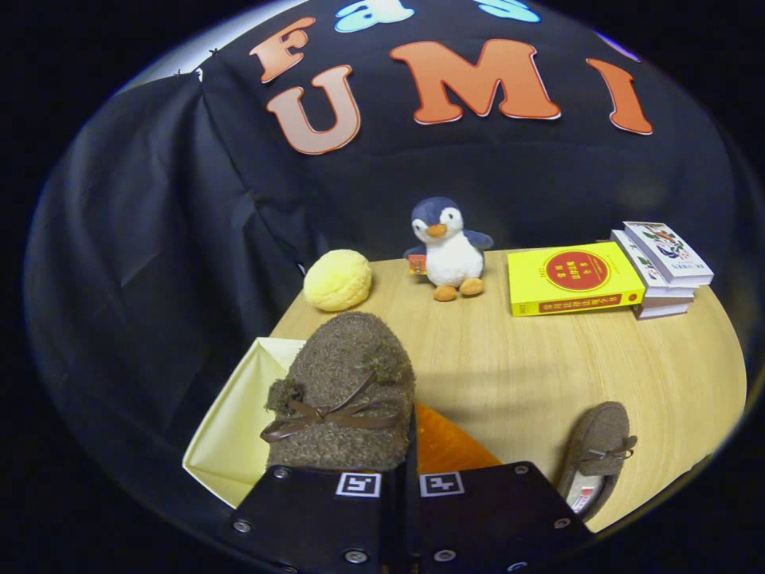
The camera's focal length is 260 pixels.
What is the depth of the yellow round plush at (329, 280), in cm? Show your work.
Actual size: about 15.4 cm
Endpoints: (304, 280), (371, 280)
Apparent size = 371 - 304 = 67 px
Distance from the camera = focal length * actual size / apparent size = 260 * 15.4 / 67 = 59.8 cm
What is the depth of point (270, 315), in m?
0.936
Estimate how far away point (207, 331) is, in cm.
71.9
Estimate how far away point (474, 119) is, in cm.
47.8
